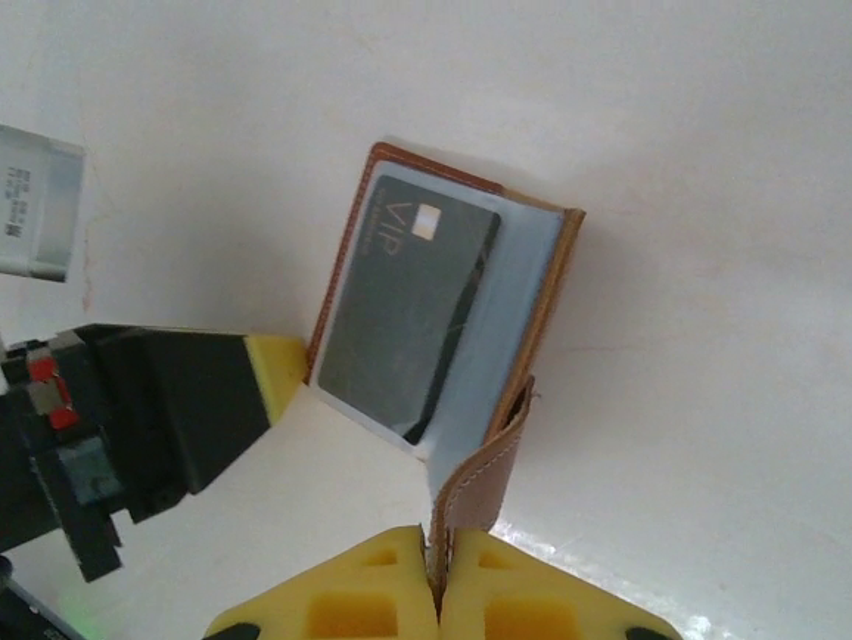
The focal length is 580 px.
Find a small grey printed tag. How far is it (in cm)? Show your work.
Position in the image: (24, 199)
Edges: (17, 274), (38, 135)
Apparent size = √((38 − 17)² + (274 − 135)²) = 141 px
True size ≈ 4.2 cm
Depth = focal length × true size ÷ apparent size = 580 × 4.2 ÷ 141 = 17.3 cm
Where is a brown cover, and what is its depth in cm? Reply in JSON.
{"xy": [553, 288], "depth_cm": 18.8}
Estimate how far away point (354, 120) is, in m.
0.23
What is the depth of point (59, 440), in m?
0.17
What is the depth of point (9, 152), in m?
0.17
